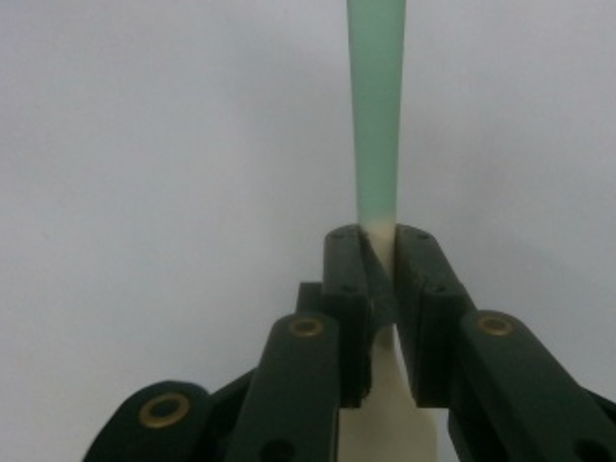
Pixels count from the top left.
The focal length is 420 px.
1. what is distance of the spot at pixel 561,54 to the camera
17.0 cm
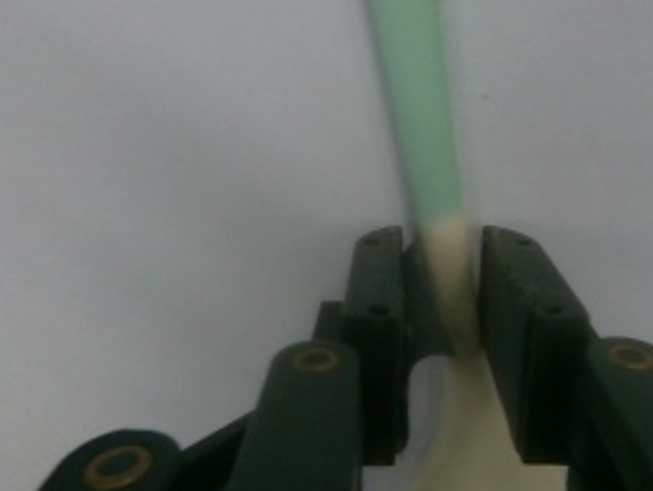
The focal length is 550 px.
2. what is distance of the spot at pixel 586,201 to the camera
11.6 cm
